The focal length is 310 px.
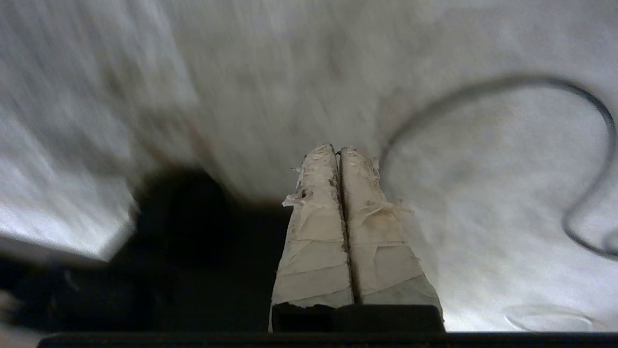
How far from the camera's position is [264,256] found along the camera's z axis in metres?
0.395

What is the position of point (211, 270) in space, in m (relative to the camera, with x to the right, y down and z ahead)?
(-0.103, 0.098, 0.324)

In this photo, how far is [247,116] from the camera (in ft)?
1.196

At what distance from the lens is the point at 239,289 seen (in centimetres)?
31.5

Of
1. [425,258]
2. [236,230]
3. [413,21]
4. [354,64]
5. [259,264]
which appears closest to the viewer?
[413,21]

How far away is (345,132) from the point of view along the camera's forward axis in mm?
356

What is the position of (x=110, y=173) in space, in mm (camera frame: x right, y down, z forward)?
(-335, -6, 519)

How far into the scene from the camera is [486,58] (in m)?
0.263

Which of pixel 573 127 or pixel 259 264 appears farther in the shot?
pixel 259 264

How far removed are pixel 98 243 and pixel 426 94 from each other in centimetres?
85.5

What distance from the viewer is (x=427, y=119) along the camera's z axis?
32.0cm

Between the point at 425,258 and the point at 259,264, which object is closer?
the point at 259,264

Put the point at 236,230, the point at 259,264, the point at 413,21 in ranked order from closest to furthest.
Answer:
the point at 413,21 → the point at 259,264 → the point at 236,230

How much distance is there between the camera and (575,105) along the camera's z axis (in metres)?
0.279

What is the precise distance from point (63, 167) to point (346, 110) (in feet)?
1.670

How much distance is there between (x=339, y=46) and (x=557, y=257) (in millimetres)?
473

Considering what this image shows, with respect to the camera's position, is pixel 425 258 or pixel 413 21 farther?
pixel 425 258

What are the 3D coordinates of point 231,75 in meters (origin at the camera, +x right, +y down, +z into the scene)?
(-0.081, -0.106, 0.324)

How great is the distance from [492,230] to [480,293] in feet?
0.793

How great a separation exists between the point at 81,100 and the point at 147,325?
29.3 centimetres

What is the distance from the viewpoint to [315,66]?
11.79 inches

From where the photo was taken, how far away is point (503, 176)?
36.1 cm

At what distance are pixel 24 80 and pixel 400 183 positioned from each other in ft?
1.613
